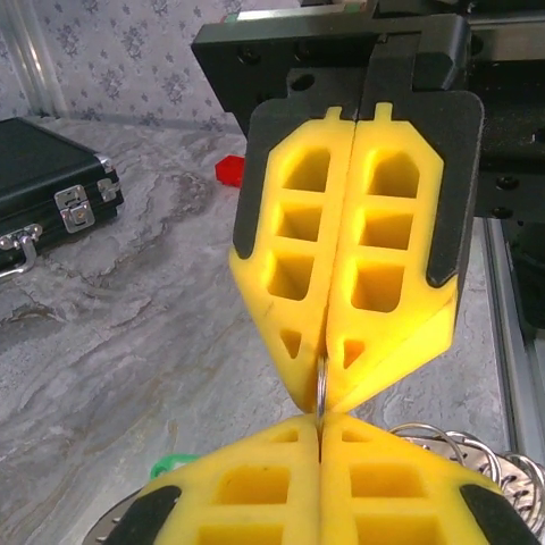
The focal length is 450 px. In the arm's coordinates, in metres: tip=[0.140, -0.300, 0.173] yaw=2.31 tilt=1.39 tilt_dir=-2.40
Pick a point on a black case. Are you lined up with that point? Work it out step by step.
Black case: at (14, 176)
Where the gripper would land if it went straight down: (317, 440)
Gap right in the image: about -0.268 m
Gap up in the image: about 0.308 m
Image right, in the arm's axes = (cos(yaw), sin(yaw)) = (cos(2.31), sin(2.31)) = (-0.674, 0.739)
Image up, in the arm's axes = (-sin(yaw), cos(yaw)) = (-0.739, -0.674)
Move = gap right * image right + gap up * image up = -0.268 * (-0.674, 0.739) + 0.308 * (-0.739, -0.674) = (-0.047, -0.406) m
Target = tip + move = (0.140, -0.300) + (-0.047, -0.406) = (0.093, -0.706) m
Length of the move = sqrt((-0.047)^2 + (-0.406)^2) = 0.409 m
Lined up (within 0.02 m)? 0.409 >= 0.02, so no
